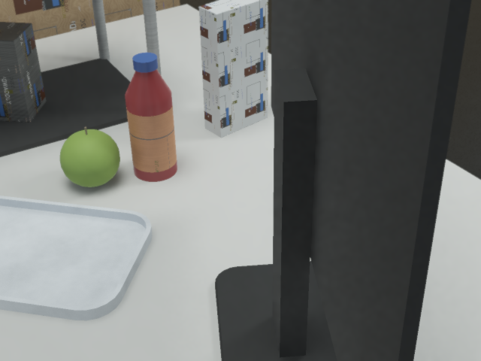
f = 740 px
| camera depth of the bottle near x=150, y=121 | 36.1 inches |
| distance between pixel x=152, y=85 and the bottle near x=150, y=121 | 1.8 inches |
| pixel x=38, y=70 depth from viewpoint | 43.6 inches |
